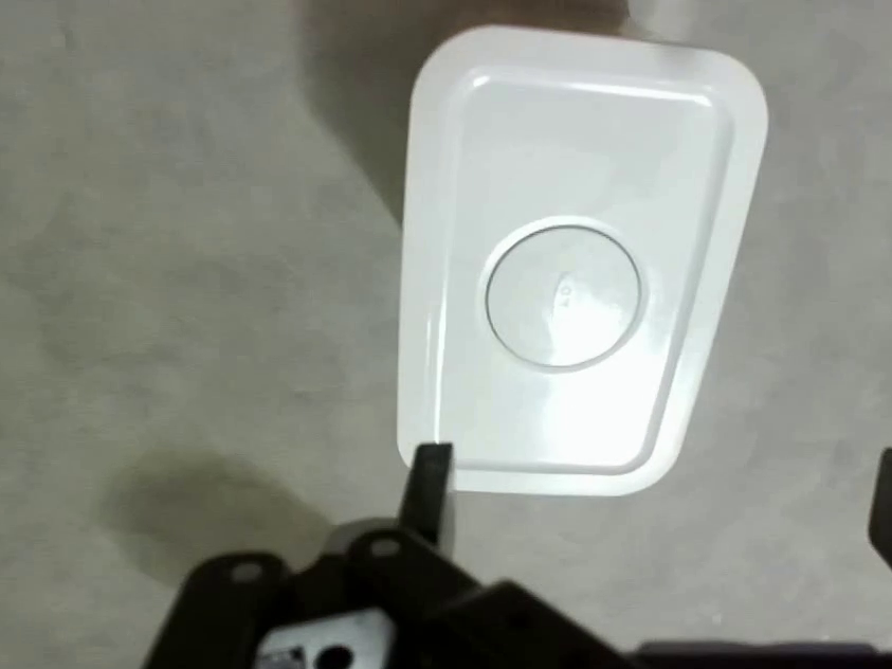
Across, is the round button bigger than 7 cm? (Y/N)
N
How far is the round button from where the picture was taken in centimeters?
25.1 cm
